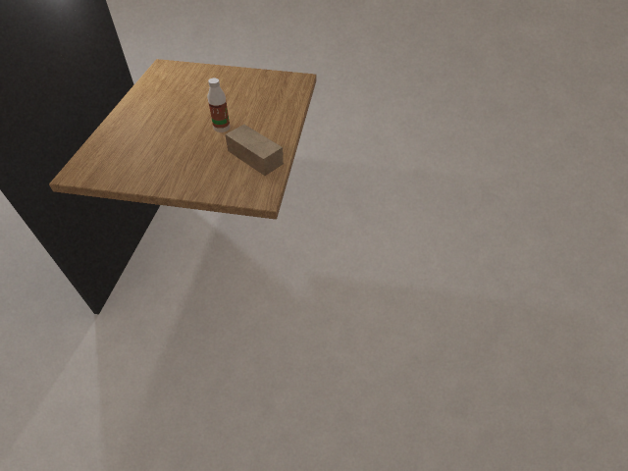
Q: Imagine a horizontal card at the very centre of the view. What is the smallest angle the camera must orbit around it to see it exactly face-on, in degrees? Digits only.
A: 41
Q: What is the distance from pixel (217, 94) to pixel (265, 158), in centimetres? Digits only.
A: 26.0
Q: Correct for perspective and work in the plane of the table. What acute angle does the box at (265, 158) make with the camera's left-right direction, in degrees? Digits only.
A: 43
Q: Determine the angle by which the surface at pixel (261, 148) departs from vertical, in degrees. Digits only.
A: 90
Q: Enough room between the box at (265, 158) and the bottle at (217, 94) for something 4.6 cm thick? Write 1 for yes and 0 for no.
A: 1
